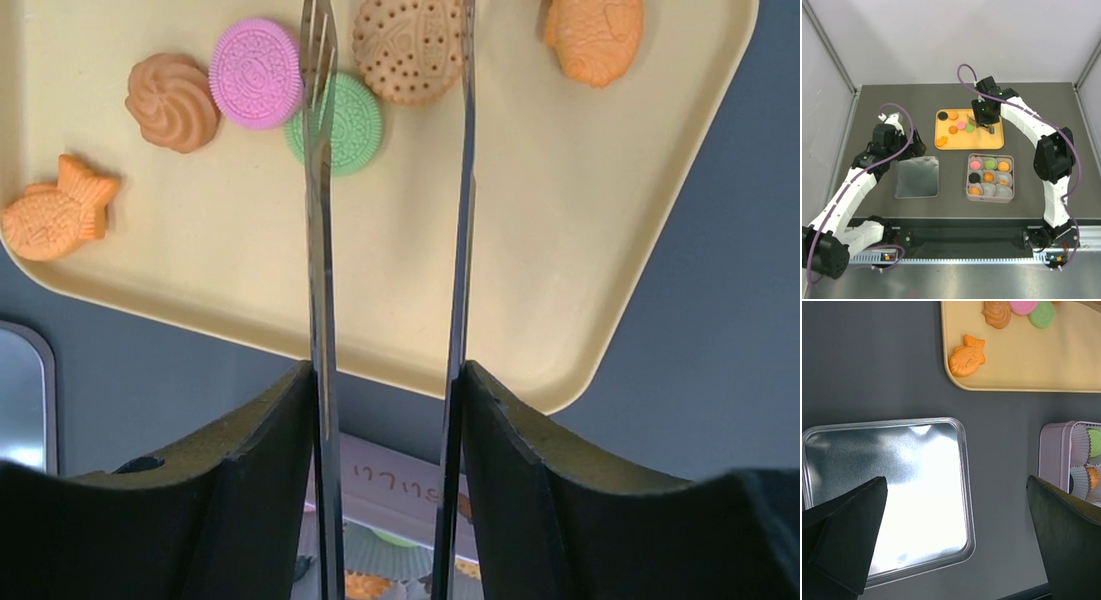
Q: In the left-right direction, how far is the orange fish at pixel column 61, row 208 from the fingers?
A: left 15.7 cm
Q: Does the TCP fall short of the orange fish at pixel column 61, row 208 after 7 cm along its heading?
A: yes
